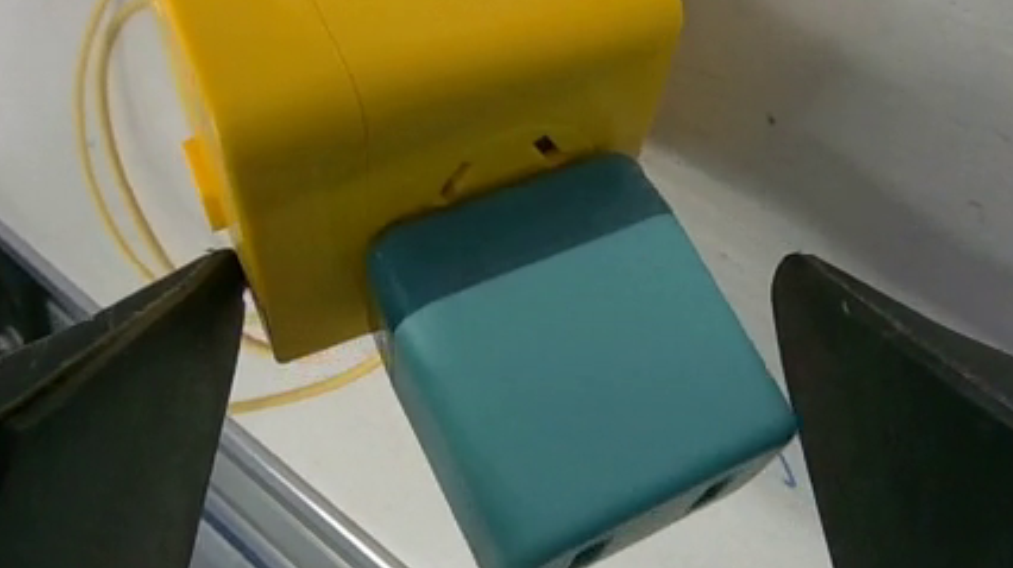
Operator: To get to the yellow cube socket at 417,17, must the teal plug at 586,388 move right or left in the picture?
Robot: left
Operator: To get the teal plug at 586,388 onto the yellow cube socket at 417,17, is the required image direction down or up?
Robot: up
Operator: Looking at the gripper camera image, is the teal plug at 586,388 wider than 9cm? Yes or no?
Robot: no
